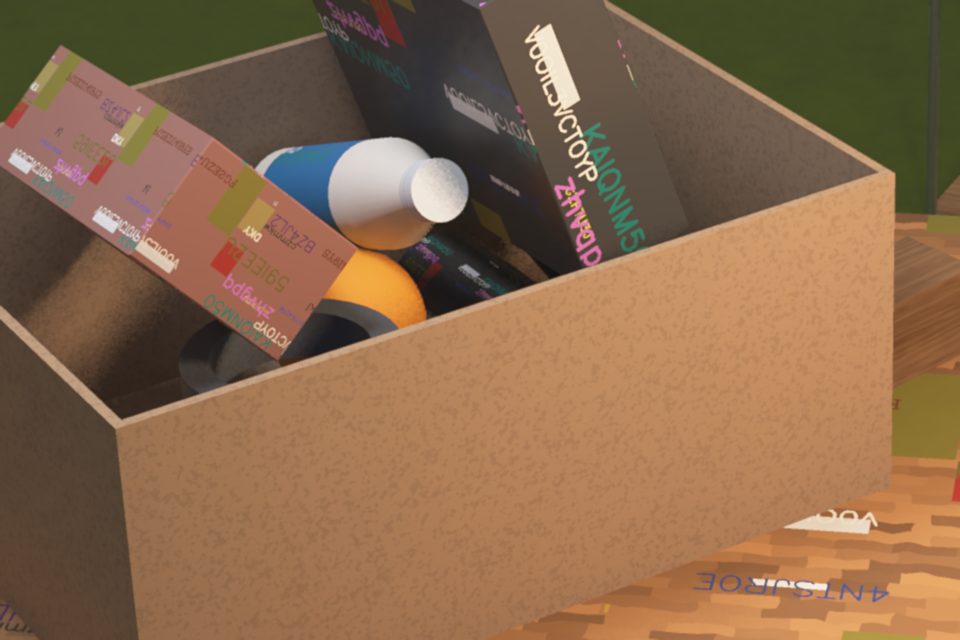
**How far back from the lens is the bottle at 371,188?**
1.70 m

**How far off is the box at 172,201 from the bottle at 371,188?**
0.15 m

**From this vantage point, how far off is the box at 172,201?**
1.57 m

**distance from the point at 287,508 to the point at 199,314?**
0.32 m

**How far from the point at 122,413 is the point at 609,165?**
0.32 m

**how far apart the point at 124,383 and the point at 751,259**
0.38 m

